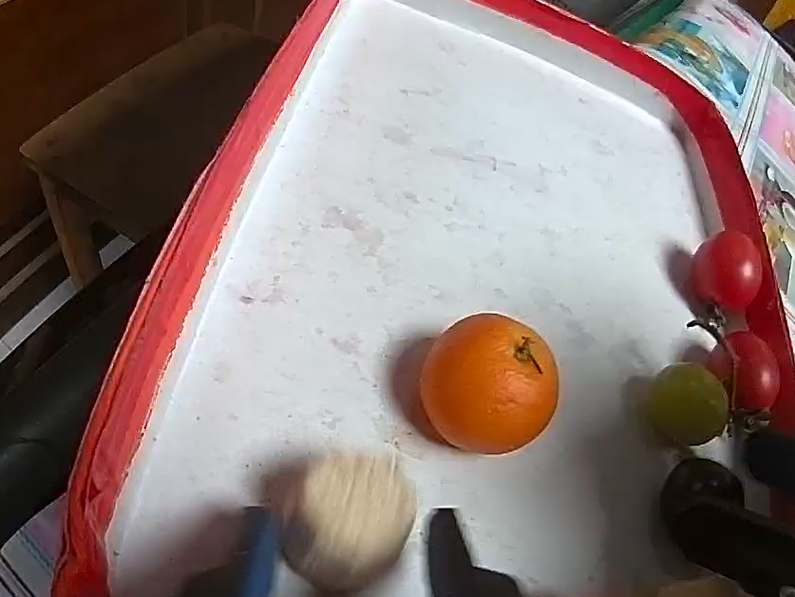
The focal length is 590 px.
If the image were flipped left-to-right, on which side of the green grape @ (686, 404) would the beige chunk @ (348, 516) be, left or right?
Right.

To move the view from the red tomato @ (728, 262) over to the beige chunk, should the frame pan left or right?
Left.

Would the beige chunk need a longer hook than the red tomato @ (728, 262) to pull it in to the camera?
No.

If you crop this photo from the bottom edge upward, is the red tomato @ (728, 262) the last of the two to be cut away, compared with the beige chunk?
Yes.

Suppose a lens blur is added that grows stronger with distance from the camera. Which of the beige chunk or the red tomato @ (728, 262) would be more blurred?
The red tomato.

